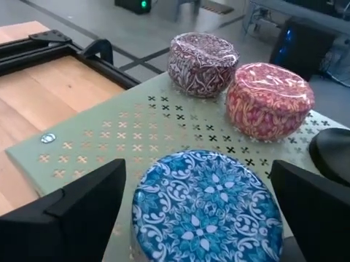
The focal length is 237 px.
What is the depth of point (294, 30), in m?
2.282
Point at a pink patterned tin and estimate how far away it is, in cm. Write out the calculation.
Location: (267, 98)
Edges: (229, 86), (304, 118)
Size in the image = sqrt((304 - 229)^2 + (118 - 86)^2) = 82 px
Real size ≈ 6.0 cm
Depth = focal length * real size / size in the image = 237 * 6.0 / 82 = 17.3 cm
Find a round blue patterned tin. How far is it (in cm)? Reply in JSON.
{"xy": [205, 204], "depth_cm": 8.9}
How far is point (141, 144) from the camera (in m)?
0.165
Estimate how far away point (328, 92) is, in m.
2.287
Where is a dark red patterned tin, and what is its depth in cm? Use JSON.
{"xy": [202, 62], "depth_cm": 18.8}
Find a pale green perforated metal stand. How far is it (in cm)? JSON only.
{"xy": [93, 138], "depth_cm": 16.2}
